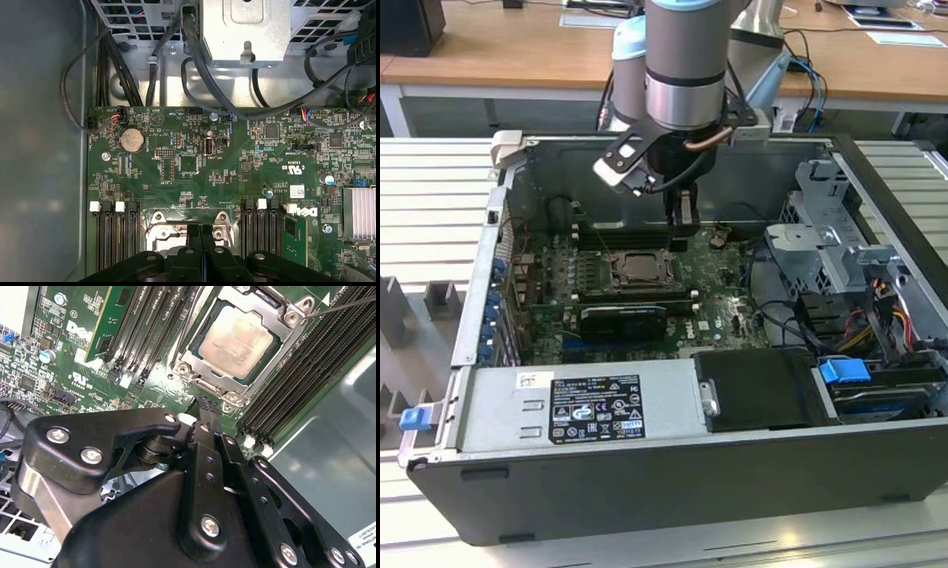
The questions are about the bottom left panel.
distance from camera to the cpu cover at pixel 207,384 (centimeters) = 18.6
the point at 38,396 camera distance (centimeters) = 20.0
the cpu cover at pixel 207,384 distance from the point at 275,308 (centimeters) = 7.0
the point at 357,426 depth estimate (centimeters) = 15.7
proximity winner the point at 337,394 vs the point at 275,308 = point at 275,308
real distance the point at 357,426 to the point at 337,394 (centimeters) = 3.8
depth at the point at 13,344 (centimeters) = 17.8
